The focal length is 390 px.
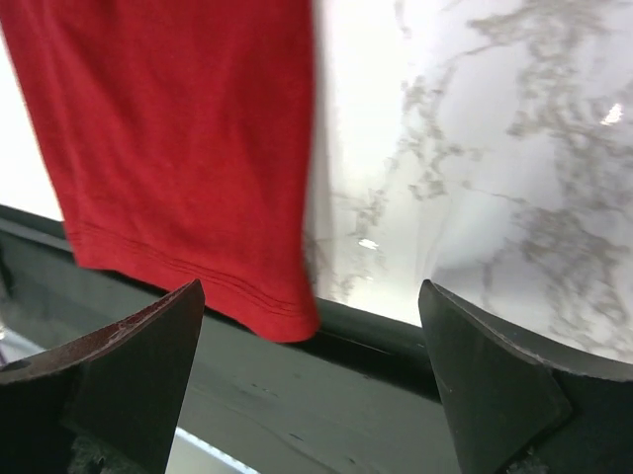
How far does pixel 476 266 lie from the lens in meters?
0.141

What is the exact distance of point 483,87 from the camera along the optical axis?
0.119 metres

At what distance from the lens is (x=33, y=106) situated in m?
0.225

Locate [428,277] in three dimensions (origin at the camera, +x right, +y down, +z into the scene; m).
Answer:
(0.045, 0.016, 0.152)

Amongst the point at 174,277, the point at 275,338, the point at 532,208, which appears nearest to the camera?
the point at 532,208

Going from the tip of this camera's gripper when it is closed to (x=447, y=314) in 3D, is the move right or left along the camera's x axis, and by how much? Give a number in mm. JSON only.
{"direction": "right", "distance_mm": 43}

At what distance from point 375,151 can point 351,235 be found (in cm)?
3.7

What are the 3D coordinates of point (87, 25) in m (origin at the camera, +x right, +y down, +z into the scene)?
(-0.108, -0.101, 0.181)

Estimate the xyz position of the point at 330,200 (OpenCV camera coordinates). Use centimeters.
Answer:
(0.7, -1.5, 16.1)

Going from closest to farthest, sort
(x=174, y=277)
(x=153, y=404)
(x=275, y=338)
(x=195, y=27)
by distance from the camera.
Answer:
1. (x=153, y=404)
2. (x=195, y=27)
3. (x=275, y=338)
4. (x=174, y=277)

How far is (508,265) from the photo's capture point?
0.445 feet

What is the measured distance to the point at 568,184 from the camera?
11.8 centimetres

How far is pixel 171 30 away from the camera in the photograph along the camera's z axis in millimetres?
161

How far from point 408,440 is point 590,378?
150mm

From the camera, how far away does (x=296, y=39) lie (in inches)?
5.47

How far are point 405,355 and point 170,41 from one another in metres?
0.172

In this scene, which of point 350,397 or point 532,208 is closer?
point 532,208

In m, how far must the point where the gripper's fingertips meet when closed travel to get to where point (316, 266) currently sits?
0.030

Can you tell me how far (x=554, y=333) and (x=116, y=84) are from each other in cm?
21.5

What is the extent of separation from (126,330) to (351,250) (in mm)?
95

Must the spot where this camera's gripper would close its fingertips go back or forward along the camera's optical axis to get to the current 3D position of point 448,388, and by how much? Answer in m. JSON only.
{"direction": "back", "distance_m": 0.030}

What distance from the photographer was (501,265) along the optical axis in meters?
0.137

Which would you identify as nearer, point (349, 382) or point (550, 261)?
point (550, 261)

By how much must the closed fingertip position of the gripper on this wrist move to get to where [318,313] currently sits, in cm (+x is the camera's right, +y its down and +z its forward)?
(0.4, 1.6, 3.9)

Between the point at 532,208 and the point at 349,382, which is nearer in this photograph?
the point at 532,208

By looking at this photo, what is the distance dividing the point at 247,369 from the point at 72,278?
16.8 cm

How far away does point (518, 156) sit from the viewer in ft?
0.399
